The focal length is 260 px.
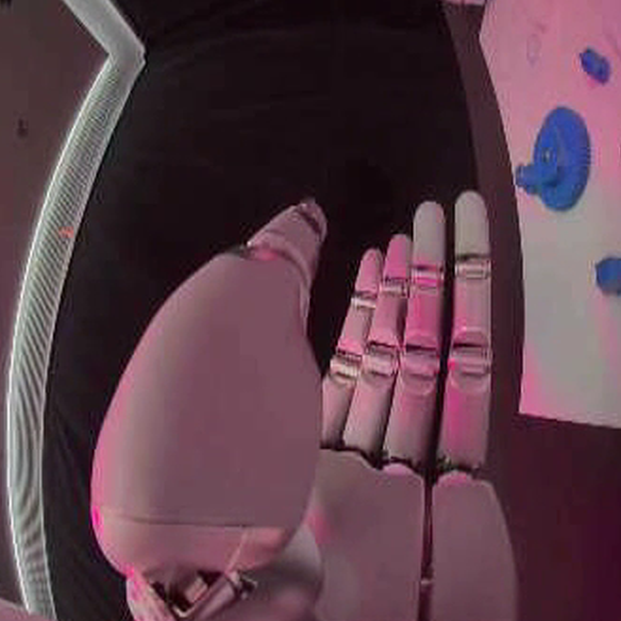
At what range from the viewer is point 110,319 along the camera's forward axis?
696mm

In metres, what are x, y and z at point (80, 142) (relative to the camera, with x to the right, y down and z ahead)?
(-1.111, -0.653, 0.814)

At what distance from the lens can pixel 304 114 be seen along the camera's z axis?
0.65m

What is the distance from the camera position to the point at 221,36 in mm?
846

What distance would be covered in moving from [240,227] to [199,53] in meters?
0.86

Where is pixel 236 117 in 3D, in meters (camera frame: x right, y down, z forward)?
(-0.231, -0.498, 0.712)

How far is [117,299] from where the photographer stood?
0.70 meters

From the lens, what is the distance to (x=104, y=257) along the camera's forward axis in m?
0.76

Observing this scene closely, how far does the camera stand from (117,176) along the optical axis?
2.723ft

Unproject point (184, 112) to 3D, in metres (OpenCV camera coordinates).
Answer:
(-0.479, -0.613, 0.792)

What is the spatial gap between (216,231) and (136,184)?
1.542 ft

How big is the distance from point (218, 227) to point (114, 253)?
0.47 m

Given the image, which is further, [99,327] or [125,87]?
[125,87]

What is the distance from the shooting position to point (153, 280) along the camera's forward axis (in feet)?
2.21

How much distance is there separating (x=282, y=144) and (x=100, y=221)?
802 millimetres

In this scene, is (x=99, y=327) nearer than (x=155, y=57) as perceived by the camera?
Yes

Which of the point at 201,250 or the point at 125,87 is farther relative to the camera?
the point at 125,87

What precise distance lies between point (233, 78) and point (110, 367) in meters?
0.92

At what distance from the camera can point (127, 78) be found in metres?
0.97

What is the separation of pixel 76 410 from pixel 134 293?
0.48 m

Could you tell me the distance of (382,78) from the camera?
1.973ft
